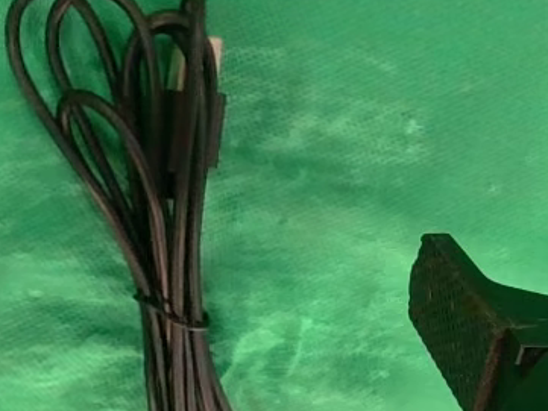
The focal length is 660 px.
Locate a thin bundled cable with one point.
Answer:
(160, 264)

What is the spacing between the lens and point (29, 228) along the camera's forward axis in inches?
6.27

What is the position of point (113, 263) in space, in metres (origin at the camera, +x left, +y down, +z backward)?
(0.042, 0.015, -0.169)

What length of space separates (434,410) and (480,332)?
0.326ft

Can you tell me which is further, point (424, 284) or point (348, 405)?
point (348, 405)

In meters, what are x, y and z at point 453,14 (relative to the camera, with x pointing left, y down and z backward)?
(-0.042, -0.046, -0.169)

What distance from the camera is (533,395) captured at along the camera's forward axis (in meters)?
0.10

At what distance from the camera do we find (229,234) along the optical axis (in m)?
0.17

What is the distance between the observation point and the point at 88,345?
0.576 feet

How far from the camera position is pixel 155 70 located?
0.481ft

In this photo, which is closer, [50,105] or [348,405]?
[50,105]

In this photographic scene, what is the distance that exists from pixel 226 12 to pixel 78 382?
0.11m

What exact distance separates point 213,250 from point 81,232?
0.04 m

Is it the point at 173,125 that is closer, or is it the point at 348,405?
the point at 173,125

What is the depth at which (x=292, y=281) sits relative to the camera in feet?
0.61

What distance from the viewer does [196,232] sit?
16.0 centimetres

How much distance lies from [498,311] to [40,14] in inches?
4.39

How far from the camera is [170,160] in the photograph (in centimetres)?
15.4
